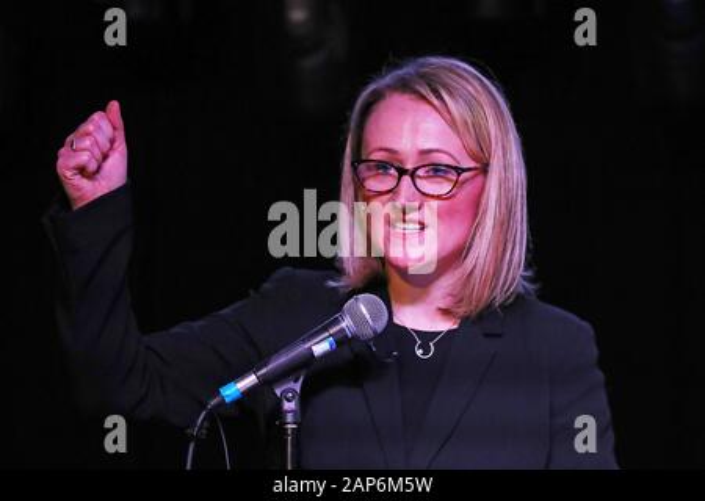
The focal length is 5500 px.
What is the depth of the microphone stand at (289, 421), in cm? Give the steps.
Edge pixels: (296, 374), (287, 469)
Real span parallel to the image plane ≈ 9.1 cm
Apparent span = √((296 − 287)² + (469 − 374)²) = 95 px
Distance from the camera = focal length × real span / apparent span = 5500 × 9.1 / 95 = 526.8 cm
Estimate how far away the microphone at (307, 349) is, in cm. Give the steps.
Edge pixels: (210, 409), (379, 296)
Real span parallel to the image plane ≈ 19.3 cm
Apparent span = √((379 − 210)² + (409 − 296)²) = 203 px
Distance from the camera = focal length × real span / apparent span = 5500 × 19.3 / 203 = 522.9 cm
